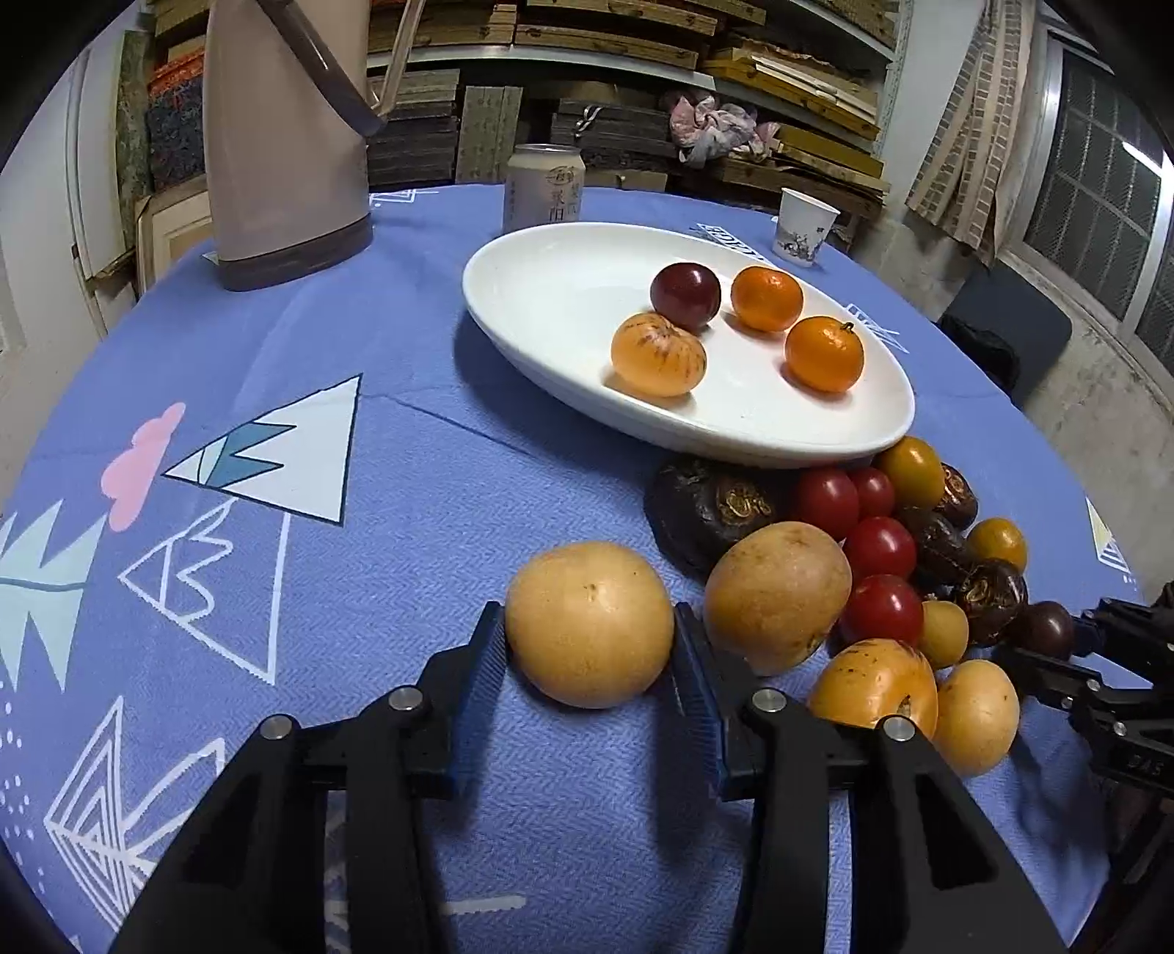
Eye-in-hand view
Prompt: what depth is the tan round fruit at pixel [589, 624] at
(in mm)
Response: about 101 mm

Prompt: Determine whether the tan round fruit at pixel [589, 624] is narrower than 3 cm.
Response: no

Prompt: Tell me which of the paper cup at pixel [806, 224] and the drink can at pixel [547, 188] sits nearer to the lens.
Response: the drink can

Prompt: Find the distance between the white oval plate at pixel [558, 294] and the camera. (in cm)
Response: about 25.2 cm

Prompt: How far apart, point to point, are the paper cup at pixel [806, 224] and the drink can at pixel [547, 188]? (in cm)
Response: about 30.4 cm

